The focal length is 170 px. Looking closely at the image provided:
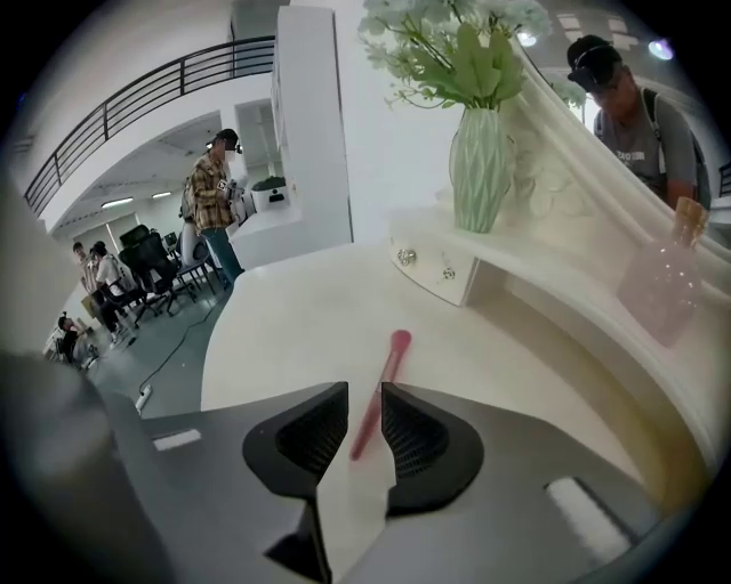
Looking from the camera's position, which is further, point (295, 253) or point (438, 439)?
point (295, 253)

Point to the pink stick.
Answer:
(379, 394)

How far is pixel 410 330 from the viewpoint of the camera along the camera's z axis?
193mm

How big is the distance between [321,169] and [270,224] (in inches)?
15.37

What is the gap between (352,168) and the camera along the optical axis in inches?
25.71

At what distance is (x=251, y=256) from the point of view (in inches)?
31.18

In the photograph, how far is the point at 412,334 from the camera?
0.188 metres

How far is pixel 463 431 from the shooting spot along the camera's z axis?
5.2cm

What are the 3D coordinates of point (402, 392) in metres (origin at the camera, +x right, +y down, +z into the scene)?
(0.021, 0.054, 0.089)

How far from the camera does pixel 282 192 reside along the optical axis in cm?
172.3

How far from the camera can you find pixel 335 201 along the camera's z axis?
2.574 ft

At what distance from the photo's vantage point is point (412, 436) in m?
0.073

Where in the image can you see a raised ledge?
[535,265]

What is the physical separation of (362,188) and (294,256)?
49.9cm

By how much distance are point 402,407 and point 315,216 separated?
0.894 metres

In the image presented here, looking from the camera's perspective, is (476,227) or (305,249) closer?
(476,227)

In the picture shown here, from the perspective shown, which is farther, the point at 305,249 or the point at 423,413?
the point at 305,249

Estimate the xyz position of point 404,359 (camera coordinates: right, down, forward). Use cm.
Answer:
(4.0, 6.4, 16.6)

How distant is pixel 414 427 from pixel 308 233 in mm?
917
